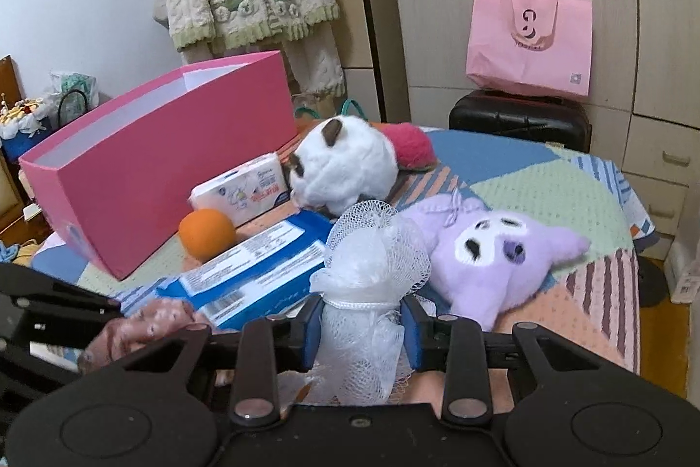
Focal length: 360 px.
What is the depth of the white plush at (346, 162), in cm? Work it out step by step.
Real size ≈ 8.3 cm
Edge pixels: (290, 183), (392, 146)
Apparent size = √((392 - 290)² + (183 - 146)²) = 109 px
Depth = focal length · real size / apparent size = 360 · 8.3 / 109 = 27.4 cm
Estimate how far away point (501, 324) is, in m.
0.178
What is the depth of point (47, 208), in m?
0.273
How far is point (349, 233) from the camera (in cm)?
14.6
